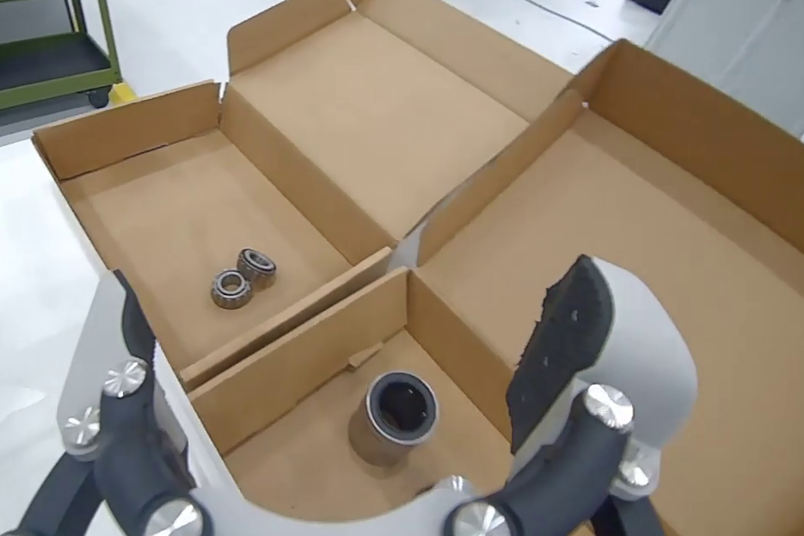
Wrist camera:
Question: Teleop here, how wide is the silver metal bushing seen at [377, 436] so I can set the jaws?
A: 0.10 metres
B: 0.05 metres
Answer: B

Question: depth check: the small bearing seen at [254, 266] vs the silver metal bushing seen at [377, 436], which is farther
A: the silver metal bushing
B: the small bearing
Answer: B

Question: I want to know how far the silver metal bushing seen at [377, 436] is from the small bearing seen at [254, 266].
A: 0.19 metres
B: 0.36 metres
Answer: A

